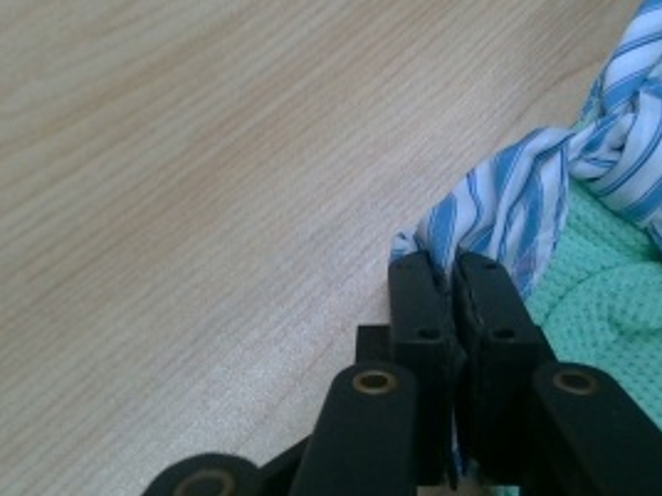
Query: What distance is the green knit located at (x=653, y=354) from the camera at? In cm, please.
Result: 10.1
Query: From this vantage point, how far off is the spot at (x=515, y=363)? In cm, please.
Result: 7.2
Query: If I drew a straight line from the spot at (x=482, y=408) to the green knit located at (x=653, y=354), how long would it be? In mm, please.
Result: 51
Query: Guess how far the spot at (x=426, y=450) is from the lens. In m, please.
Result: 0.078
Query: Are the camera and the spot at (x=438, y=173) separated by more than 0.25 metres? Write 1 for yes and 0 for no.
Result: 0
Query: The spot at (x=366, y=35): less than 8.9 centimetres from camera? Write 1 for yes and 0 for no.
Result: 0
